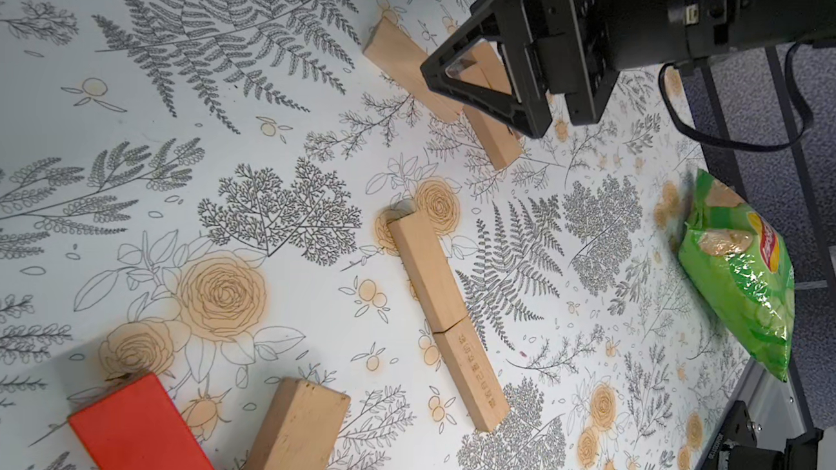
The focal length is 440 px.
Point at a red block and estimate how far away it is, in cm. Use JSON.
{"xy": [134, 433], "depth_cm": 17.0}
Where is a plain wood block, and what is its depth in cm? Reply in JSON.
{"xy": [302, 423], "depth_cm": 21.0}
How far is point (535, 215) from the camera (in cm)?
38.3
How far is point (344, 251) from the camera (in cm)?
26.5
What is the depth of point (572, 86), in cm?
20.8
